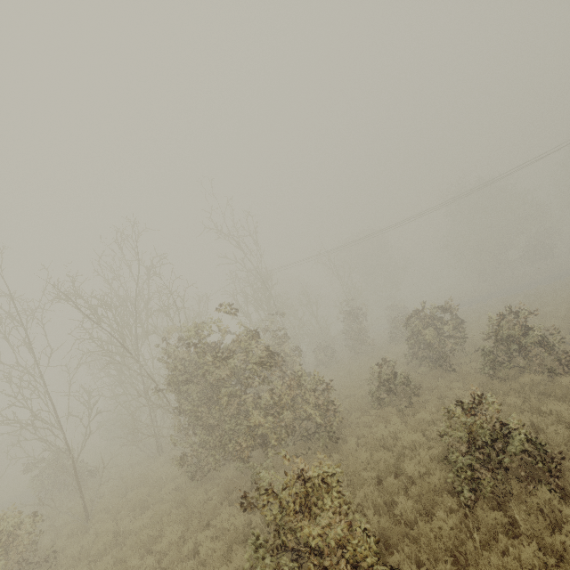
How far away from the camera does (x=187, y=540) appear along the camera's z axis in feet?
27.2

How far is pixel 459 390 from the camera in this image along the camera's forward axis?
11.1 metres

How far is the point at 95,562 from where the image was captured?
8.90 meters

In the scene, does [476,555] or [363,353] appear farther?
[363,353]

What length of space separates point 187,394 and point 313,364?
18.7 metres

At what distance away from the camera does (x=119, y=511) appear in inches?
438

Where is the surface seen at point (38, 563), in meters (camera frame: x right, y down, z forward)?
(-7.63, 8.63, 8.84)

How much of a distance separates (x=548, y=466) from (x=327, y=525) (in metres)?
4.95

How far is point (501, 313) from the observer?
37.6 feet

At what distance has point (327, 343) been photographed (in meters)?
26.2

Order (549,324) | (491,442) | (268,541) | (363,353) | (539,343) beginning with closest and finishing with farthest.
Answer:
(268,541), (491,442), (539,343), (549,324), (363,353)

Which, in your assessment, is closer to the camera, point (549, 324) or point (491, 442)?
point (491, 442)

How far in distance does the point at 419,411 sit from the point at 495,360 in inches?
148

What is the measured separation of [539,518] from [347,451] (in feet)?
18.0

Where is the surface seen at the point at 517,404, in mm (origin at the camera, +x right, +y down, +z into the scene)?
(7543, 3894, 9266)

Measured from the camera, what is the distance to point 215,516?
885 centimetres

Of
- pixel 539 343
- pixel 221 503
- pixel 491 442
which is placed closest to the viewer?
pixel 491 442

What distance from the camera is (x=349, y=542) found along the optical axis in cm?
490

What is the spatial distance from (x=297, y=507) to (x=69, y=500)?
15.1 meters

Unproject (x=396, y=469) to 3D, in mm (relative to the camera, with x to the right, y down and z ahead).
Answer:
(3364, 5562, 8578)

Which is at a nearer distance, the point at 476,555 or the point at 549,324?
the point at 476,555

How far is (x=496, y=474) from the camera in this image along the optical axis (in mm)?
6688
